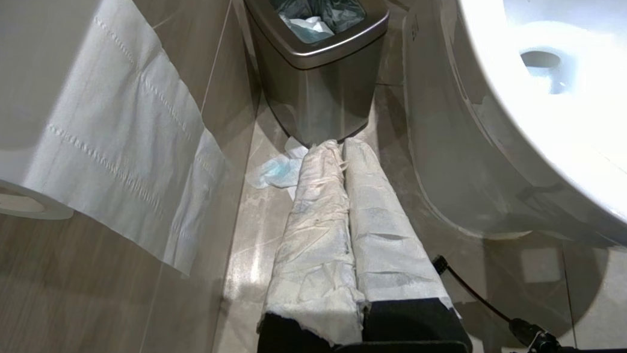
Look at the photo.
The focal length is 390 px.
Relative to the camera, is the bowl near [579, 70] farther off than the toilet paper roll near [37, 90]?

yes

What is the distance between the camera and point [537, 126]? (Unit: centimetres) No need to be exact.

35 centimetres

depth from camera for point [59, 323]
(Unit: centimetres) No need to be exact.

29 centimetres

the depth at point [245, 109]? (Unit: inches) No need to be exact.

30 inches

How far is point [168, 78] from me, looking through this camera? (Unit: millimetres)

219 millimetres

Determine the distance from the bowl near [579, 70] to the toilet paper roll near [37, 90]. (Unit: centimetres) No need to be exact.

69 centimetres

